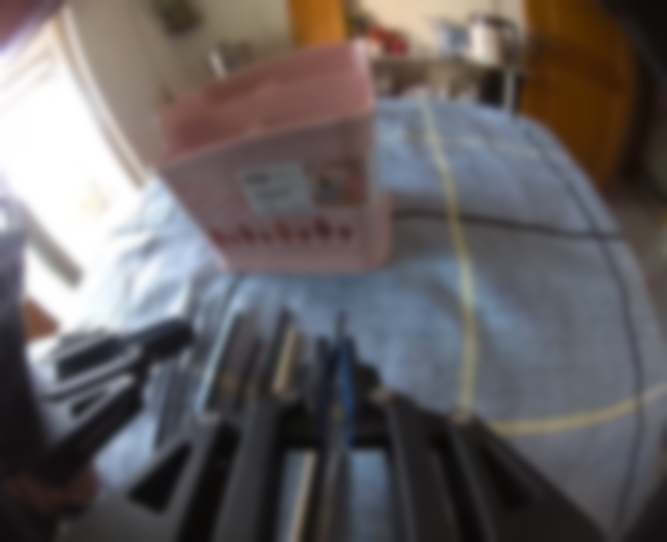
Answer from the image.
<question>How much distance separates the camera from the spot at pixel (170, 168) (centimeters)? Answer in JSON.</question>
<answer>{"answer_cm": 12.2}</answer>
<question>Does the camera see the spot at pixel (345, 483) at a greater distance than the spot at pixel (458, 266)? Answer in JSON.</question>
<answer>{"answer": false}</answer>
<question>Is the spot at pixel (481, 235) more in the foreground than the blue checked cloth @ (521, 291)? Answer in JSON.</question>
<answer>{"answer": false}</answer>
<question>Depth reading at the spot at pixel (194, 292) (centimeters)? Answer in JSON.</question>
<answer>{"answer_cm": 19.8}</answer>
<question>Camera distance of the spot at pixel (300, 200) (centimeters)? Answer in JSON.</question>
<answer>{"answer_cm": 13.9}</answer>
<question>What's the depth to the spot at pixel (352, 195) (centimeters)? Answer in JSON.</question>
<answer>{"answer_cm": 13.1}</answer>
